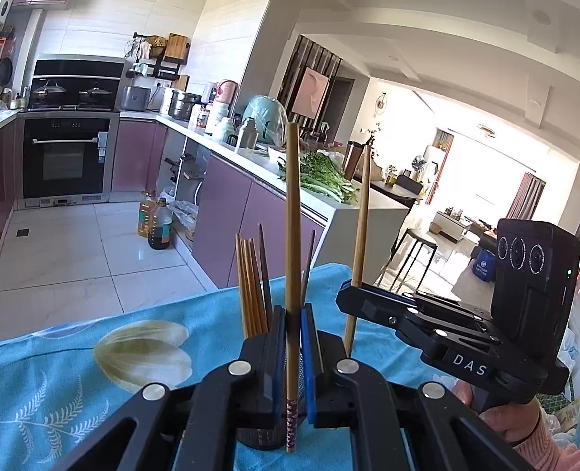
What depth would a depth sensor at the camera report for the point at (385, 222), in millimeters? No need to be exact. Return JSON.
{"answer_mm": 1118}

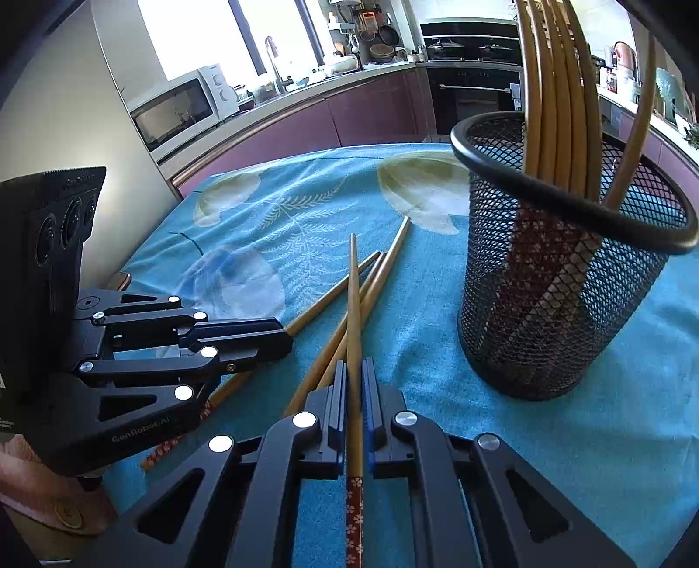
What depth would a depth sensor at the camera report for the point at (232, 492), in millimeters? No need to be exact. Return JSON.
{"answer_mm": 56}

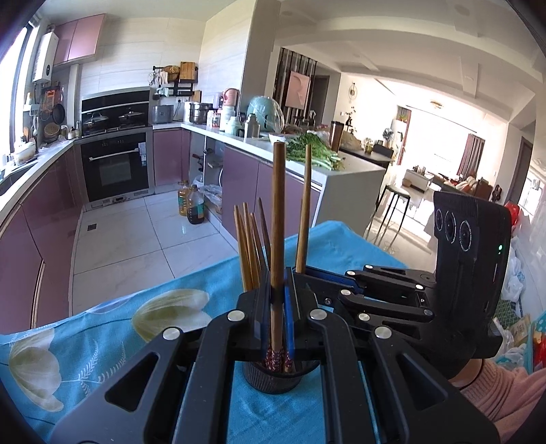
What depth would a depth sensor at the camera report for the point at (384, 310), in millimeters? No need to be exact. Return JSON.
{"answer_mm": 108}

